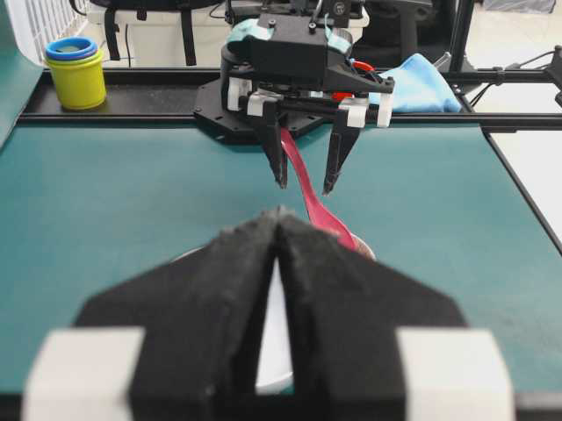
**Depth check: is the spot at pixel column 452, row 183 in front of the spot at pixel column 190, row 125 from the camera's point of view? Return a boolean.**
True

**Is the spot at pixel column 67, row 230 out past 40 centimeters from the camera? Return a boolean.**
False

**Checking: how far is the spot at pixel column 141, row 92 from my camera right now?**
32.8 centimeters.

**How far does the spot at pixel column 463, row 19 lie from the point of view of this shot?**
34.0 centimeters.

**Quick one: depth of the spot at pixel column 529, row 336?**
18.2 centimeters.

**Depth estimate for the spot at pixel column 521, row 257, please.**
21.4 centimeters.

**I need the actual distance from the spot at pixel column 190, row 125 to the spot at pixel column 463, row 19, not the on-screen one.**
18.0 centimeters.

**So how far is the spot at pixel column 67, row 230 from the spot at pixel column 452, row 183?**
16.9 centimeters.

